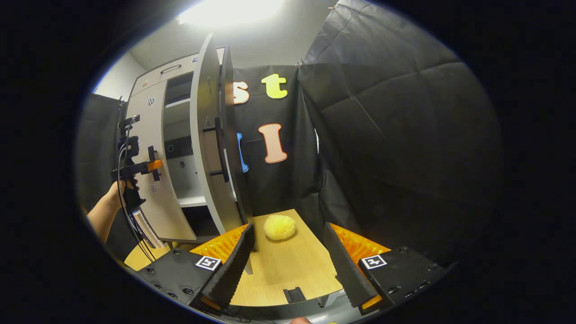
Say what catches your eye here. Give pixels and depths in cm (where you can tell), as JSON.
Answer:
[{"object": "forearm", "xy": [101, 216]}, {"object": "yellow fluffy ball", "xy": [279, 227], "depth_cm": 68.4}]

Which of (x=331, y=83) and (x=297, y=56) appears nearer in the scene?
(x=331, y=83)

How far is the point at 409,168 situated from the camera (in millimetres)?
330

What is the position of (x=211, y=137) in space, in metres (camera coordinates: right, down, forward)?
(-0.181, -0.074, 0.300)

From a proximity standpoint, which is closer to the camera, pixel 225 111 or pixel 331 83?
pixel 225 111

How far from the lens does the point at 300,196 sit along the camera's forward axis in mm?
1170

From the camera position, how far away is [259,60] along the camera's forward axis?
0.953m

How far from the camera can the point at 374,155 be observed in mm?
484

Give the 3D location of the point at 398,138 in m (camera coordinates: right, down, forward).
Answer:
(0.325, -0.090, 0.336)

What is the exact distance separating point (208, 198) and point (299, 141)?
93.1 centimetres

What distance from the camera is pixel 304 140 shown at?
42.71 inches

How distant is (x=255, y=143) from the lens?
1026mm

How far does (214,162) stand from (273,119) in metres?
0.837

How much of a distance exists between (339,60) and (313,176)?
0.914m

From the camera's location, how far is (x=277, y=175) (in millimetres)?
1109

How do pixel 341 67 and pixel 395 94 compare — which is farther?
pixel 341 67

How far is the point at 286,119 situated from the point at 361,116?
69.3 centimetres

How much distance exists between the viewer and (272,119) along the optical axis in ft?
3.424
